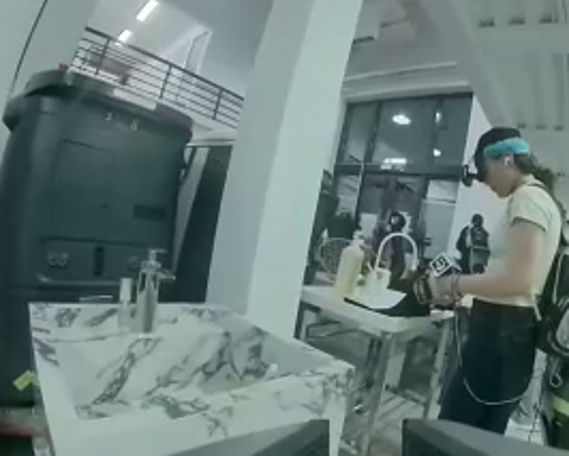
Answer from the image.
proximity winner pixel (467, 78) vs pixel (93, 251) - pixel (93, 251)
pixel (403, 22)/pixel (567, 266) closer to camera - pixel (567, 266)
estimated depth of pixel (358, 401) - 1.508 m
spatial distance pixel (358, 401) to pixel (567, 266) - 1.228 m
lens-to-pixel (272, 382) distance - 0.427 m
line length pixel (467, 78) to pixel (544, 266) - 2.429 m
